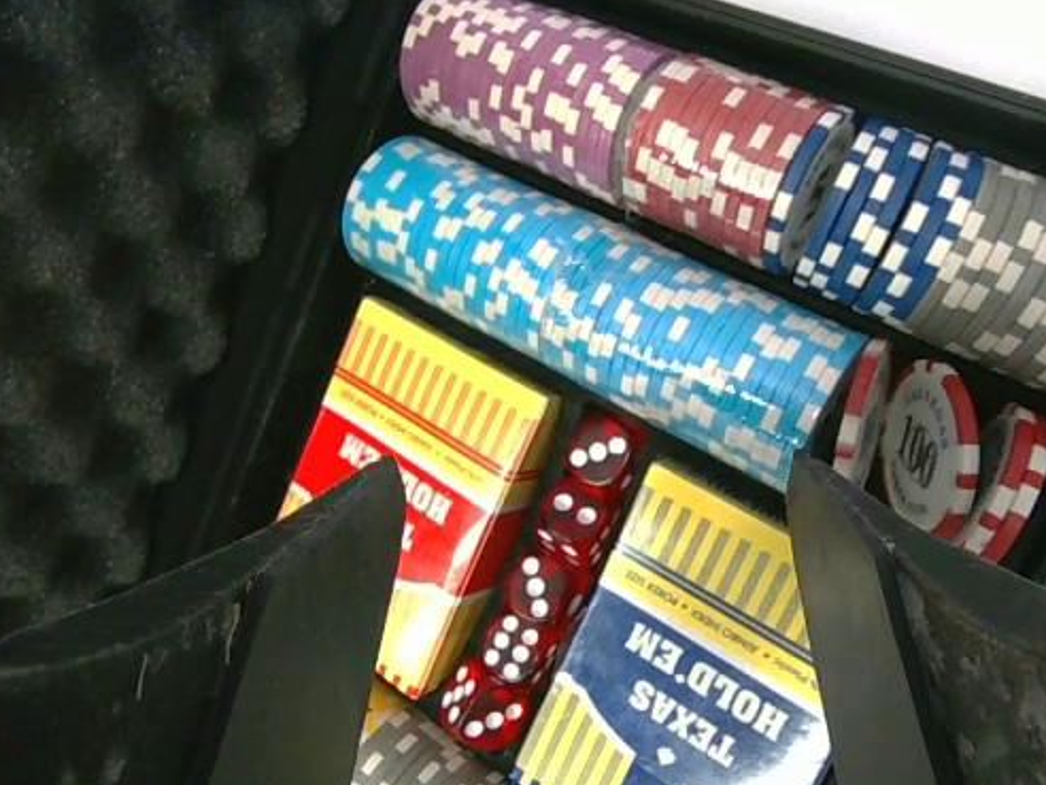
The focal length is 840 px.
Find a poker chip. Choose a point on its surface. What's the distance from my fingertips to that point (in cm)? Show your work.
Where the fingertips would meet: pixel (594, 483), depth ≈ 14.9 cm
Poker chip: pixel (928, 447), depth ≈ 16.9 cm
Forward = object depth - fingertip depth = 16.9 - 14.9 = 2.0 cm
Right of the fingertips ≈ 6.7 cm
Down from the fingertips ≈ -0.4 cm
Total distance = √(forward² + right² + down²) = √(2.0² + 6.7² + (-0.4)²) = 7.0 cm
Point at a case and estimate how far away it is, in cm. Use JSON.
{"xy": [171, 90], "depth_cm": 19.9}
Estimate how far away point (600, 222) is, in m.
0.203
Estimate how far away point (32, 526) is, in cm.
21.7
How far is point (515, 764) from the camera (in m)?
0.210
